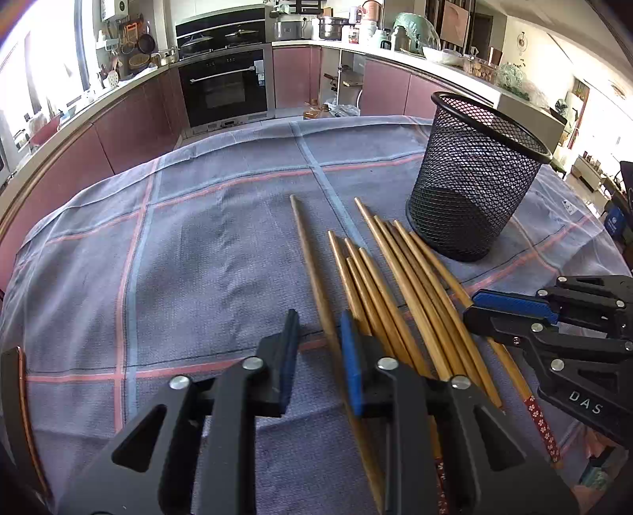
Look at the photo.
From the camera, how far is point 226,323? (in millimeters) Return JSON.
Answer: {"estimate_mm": 123}
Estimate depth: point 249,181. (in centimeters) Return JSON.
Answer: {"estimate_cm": 19.7}
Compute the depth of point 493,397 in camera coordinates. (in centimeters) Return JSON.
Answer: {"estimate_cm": 8.9}
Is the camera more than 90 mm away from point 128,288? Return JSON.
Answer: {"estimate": true}
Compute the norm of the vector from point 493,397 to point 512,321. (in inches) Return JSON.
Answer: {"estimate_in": 1.7}
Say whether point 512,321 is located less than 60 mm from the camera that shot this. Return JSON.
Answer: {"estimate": false}
